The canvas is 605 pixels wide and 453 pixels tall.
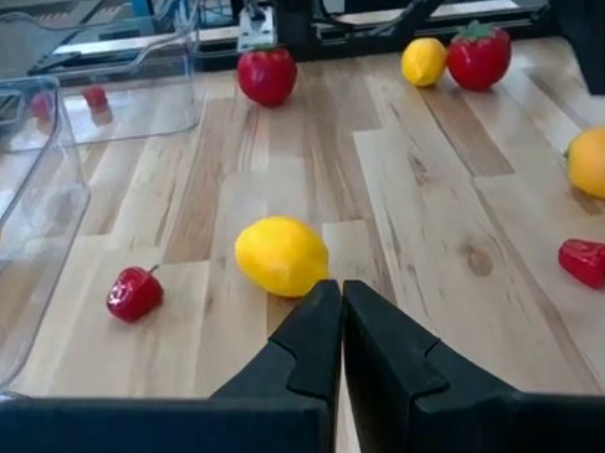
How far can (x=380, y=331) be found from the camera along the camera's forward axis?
0.257ft

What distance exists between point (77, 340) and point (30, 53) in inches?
19.62

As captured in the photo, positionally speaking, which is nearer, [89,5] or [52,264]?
[52,264]

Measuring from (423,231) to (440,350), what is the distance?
30.4 cm

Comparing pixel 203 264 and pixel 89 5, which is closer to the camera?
pixel 203 264

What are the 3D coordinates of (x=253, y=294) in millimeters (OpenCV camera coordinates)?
(-34, 47, 331)

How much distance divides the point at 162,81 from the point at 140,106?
2.81 inches

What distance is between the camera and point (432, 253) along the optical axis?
34.7cm

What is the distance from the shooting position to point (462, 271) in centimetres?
33.1

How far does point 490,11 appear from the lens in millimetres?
672

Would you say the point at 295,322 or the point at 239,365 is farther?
the point at 239,365

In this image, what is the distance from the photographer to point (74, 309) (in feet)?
1.098

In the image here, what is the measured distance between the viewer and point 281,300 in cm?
32.4

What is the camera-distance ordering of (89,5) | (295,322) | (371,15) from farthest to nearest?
(89,5) → (371,15) → (295,322)

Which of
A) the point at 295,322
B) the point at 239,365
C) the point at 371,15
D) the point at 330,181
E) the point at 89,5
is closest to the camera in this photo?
the point at 295,322

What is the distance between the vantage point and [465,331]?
0.963ft

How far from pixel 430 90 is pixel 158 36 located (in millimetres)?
444

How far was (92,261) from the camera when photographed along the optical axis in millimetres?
371

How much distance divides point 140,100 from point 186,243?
288 mm

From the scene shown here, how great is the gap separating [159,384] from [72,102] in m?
0.458

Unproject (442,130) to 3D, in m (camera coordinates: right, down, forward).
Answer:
(0.140, -0.097, 0.477)

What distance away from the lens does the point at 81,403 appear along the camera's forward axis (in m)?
0.035

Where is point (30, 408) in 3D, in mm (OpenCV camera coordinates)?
(-20, 13, 35)
